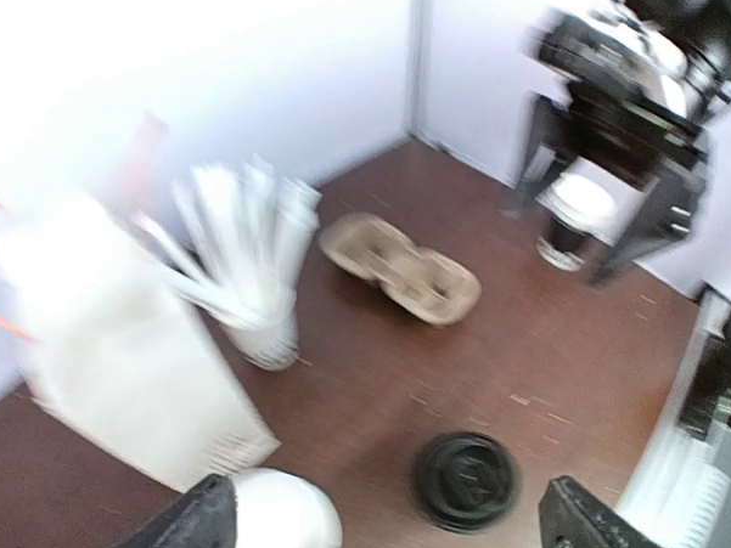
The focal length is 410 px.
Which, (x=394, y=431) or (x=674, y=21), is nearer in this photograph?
(x=674, y=21)

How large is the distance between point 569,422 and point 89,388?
19.08 inches

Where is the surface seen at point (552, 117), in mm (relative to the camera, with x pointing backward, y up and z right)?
(-219, 97, 112)

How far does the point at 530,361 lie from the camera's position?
0.489 metres

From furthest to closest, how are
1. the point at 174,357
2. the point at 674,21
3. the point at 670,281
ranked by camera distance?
the point at 670,281, the point at 174,357, the point at 674,21

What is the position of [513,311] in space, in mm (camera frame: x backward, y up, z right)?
(-545, -52, 207)

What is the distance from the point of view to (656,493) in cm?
35.0

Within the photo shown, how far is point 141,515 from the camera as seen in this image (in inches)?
14.12

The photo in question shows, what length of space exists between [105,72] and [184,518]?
1.815ft

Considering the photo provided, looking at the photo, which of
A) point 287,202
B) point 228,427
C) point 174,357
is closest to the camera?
point 174,357

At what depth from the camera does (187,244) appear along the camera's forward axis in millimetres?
658

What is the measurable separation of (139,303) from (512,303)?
0.482 metres

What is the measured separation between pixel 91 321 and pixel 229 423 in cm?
18.6

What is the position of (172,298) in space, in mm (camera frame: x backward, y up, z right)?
(-227, -14, -116)

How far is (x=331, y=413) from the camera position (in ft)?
1.481

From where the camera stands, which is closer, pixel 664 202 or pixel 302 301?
pixel 664 202

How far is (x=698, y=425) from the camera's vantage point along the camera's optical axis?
39.4 cm

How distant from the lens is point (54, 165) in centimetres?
42.7

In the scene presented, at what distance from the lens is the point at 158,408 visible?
0.870 ft

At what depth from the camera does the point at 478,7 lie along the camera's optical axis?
638 millimetres

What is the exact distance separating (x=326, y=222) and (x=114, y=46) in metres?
0.426

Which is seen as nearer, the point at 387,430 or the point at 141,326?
the point at 141,326

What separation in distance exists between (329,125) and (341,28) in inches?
7.46
